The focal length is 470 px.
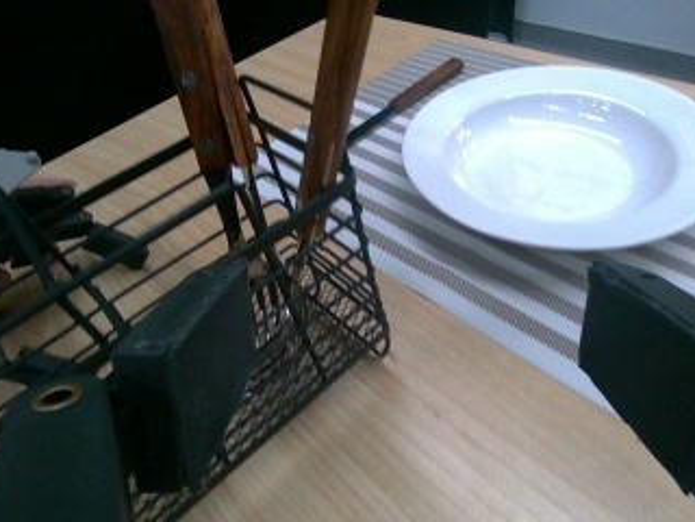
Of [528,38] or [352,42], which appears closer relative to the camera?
[352,42]

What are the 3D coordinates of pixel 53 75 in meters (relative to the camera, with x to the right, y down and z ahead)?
(-0.552, -0.350, 0.916)

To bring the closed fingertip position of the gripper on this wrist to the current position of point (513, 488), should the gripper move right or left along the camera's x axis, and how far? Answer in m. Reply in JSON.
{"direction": "right", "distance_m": 0.059}

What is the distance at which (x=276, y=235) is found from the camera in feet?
0.52

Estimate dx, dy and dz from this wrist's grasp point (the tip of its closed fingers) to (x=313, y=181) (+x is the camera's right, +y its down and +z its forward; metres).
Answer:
(-0.027, -0.034, 0.052)

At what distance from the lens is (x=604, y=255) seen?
0.28 metres

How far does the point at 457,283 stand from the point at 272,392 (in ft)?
0.42

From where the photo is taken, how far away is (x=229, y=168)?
20.8 cm

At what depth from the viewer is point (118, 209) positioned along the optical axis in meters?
0.41

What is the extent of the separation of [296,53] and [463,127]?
297mm

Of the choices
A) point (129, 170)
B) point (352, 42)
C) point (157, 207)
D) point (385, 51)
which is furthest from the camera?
point (385, 51)

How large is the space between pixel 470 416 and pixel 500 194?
163 millimetres

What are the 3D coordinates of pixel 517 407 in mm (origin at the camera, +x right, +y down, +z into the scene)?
(85, 73, 231)

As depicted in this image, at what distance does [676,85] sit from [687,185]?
18.5cm

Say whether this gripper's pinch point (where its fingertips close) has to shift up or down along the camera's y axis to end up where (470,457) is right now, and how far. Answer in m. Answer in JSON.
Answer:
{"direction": "down", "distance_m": 0.086}

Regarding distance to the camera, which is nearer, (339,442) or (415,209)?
(339,442)

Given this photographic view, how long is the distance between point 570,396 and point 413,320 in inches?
3.65

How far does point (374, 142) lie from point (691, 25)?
5.020 feet

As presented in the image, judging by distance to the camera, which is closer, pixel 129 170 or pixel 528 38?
pixel 129 170

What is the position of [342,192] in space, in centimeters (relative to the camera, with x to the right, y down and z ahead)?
(-0.2, -2.4, 16.8)

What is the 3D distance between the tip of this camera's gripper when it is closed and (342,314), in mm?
175

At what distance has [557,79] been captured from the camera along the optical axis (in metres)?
0.37

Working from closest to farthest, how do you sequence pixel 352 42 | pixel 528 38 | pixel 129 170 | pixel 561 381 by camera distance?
pixel 352 42 < pixel 129 170 < pixel 561 381 < pixel 528 38

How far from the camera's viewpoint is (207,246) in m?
0.36

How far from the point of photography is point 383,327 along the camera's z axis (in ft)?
0.81

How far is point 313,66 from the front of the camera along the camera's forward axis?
540 millimetres

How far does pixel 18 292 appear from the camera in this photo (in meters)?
0.35
